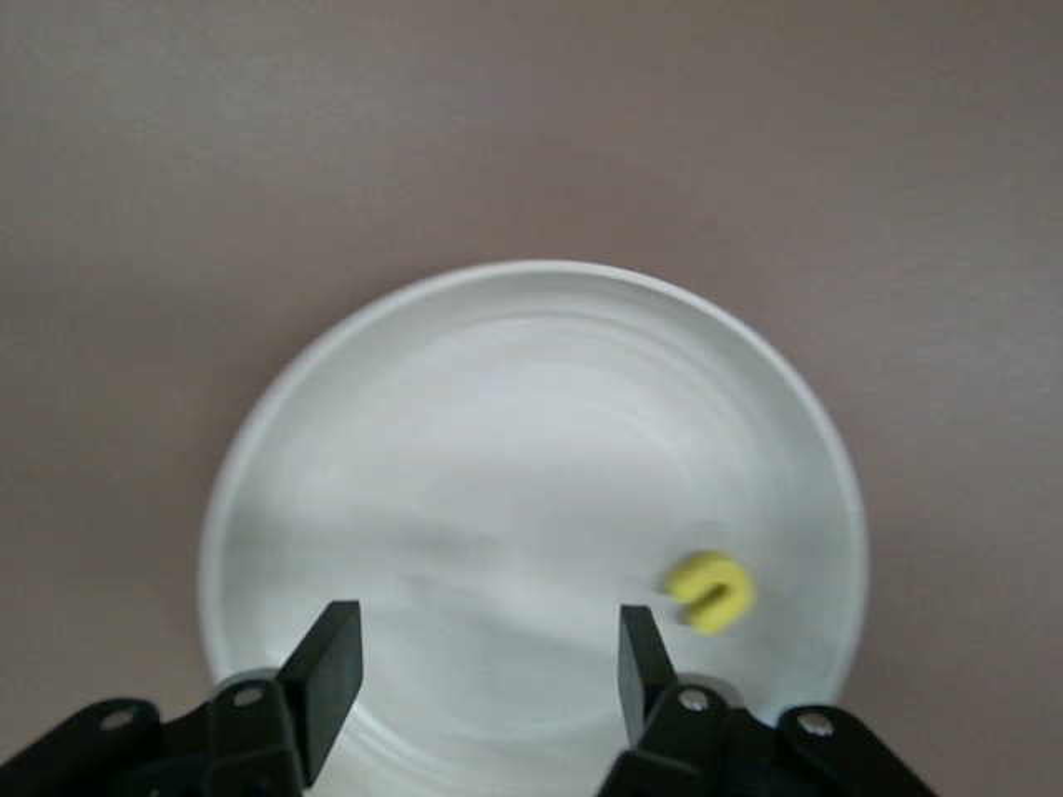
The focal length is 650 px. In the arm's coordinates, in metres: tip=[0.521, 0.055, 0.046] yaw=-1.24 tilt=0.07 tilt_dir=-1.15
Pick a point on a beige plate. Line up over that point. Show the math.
Beige plate: at (331, 432)
Spot straight below the gripper: (491, 566)
Offset right in the image: about -0.047 m
Offset up in the image: about 0.047 m
Image right, in the arm's axes = (cos(yaw), sin(yaw)) = (cos(-1.24), sin(-1.24)) = (0.325, -0.946)
Image up, in the arm's axes = (-sin(yaw), cos(yaw)) = (0.946, 0.325)
Move = offset right * image right + offset up * image up = -0.047 * (0.325, -0.946) + 0.047 * (0.946, 0.325) = (0.029, 0.060) m
Target = tip + move = (0.521, 0.055) + (0.029, 0.060) = (0.550, 0.115) m
Length of the move = sqrt(0.029^2 + 0.060^2) = 0.067 m
Lined up before moving (within 0.02 m)? 0.067 >= 0.02, so no
